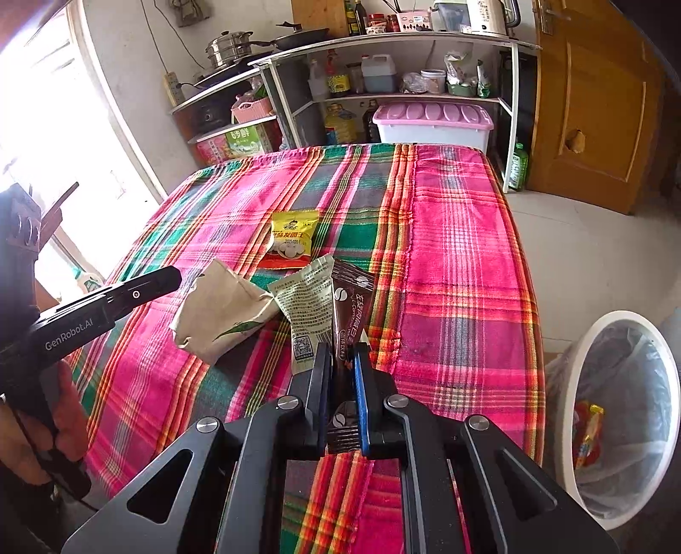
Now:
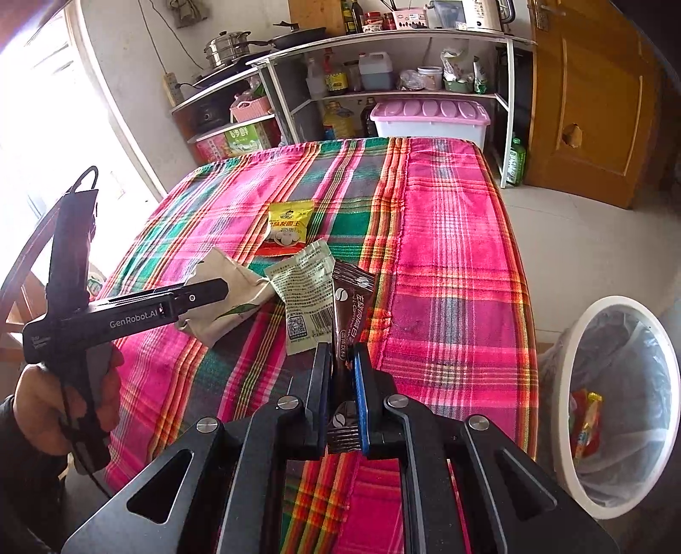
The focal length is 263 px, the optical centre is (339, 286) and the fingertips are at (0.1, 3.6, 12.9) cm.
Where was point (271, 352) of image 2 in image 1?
[276, 372]
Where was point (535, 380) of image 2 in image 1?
[542, 402]
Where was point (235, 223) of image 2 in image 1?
[236, 231]
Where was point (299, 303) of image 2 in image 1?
[305, 322]
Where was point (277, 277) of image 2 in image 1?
[282, 293]
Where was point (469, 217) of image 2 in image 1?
[479, 231]
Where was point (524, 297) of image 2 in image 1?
[533, 316]
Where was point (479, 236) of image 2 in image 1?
[489, 252]
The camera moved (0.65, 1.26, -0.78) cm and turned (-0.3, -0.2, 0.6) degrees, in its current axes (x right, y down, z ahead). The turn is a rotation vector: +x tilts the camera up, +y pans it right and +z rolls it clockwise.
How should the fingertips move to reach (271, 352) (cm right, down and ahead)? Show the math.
Same point in image 1: (276, 372)
Lens distortion: too large to triangulate
Estimated depth ≈ 18.9 cm
Right of the camera ≈ -5.1 cm
Down from the camera ≈ 5.0 cm
From the fingertips = (right, down, depth) - fingertips = (-5.1, 5.0, 18.9) - (0.1, 3.6, 12.9) = (-5.2, 1.4, 6.0) cm
Between the fingers? no
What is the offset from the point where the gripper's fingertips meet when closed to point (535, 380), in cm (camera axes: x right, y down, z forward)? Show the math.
Same point in image 1: (542, 402)
Lens distortion: too large to triangulate
Estimated depth ≈ 13.1 cm
Right of the camera ≈ 13.2 cm
Down from the camera ≈ 6.3 cm
From the fingertips = (right, down, depth) - fingertips = (13.2, 6.3, 13.1) - (0.1, 3.6, 12.9) = (13.1, 2.7, 0.2) cm
Between the fingers? no
